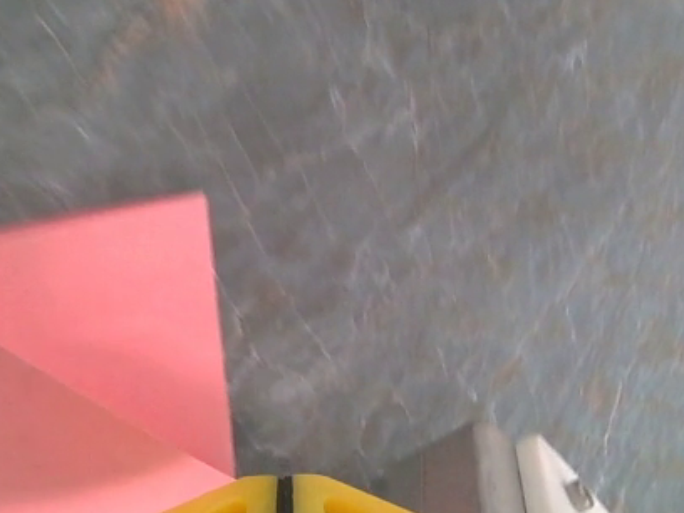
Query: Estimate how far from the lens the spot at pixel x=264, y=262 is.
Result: 15.7 cm
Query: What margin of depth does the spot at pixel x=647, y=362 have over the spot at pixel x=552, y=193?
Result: 11.7 cm
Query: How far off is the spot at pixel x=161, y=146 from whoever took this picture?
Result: 13.3 cm
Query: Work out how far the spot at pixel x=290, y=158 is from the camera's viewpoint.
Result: 16.2 cm
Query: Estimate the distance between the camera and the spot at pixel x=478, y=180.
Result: 23.4 cm
